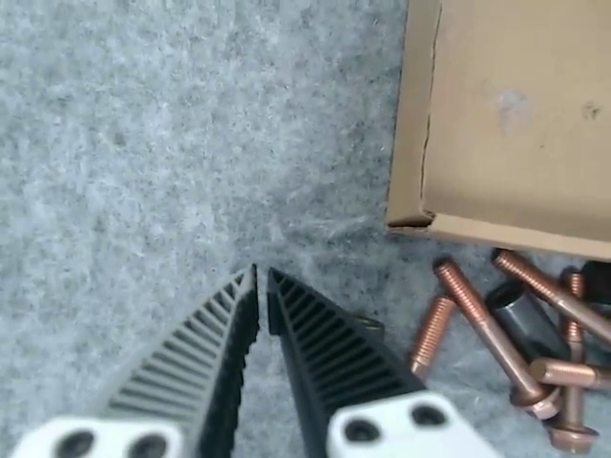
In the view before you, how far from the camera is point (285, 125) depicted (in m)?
0.164

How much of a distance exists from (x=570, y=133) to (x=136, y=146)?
0.171 m

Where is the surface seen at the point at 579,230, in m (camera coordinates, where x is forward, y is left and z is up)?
(0.176, -0.111, 0.001)

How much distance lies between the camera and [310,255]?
0.536ft

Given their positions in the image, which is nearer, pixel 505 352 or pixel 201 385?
pixel 201 385

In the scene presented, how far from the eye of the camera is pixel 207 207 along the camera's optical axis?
0.159m

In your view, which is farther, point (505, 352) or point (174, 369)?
point (505, 352)

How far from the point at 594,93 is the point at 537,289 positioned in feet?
0.282

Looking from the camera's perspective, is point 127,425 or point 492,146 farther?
point 492,146

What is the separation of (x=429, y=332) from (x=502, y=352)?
0.031 meters

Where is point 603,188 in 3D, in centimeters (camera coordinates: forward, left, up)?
(17.7, -12.2, 1.9)

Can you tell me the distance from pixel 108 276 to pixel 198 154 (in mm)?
54

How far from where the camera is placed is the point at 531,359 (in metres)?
0.166

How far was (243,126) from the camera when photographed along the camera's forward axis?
0.162m

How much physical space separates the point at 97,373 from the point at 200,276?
0.049m

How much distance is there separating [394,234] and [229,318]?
0.275ft

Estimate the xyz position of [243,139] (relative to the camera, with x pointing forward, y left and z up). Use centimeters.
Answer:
(16.2, 2.3, 3.5)

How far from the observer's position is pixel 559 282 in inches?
6.93

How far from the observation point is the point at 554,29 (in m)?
0.177

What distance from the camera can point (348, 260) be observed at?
16.5 centimetres

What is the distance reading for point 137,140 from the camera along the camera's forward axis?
0.516 ft
